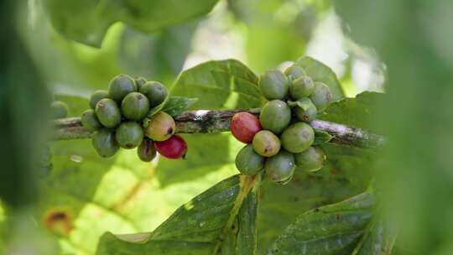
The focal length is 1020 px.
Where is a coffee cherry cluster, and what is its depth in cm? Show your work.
Position in the image: (282, 126)
Edges: (265, 172), (303, 69)
Size in the image = sqrt((303 - 265)^2 + (172 - 69)^2) = 110 px
True size: about 4.6 cm
Depth = focal length * true size / size in the image = 1020 * 4.6 / 110 = 42.7 cm
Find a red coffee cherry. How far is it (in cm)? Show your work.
Position in the image: (172, 147)
Edges: (154, 146), (186, 148)
Size in the image = sqrt((186 - 154)^2 + (148 - 146)^2) = 32 px
True size: about 1.4 cm
Depth = focal length * true size / size in the image = 1020 * 1.4 / 32 = 44.6 cm
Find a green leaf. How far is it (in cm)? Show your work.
Position in the image: (219, 85)
Edges: (174, 83), (258, 89)
Size in the image = sqrt((258 - 174)^2 + (89 - 83)^2) = 84 px
True size: about 4.1 cm
Depth = focal length * true size / size in the image = 1020 * 4.1 / 84 = 49.8 cm
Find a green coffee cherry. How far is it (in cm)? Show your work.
Position in the image: (275, 116)
Edges: (267, 129), (283, 101)
Size in the image = sqrt((283 - 267)^2 + (129 - 101)^2) = 32 px
True size: about 1.4 cm
Depth = focal length * true size / size in the image = 1020 * 1.4 / 32 = 44.6 cm
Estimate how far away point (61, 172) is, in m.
0.559
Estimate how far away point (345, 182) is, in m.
0.506
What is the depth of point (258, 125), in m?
0.436
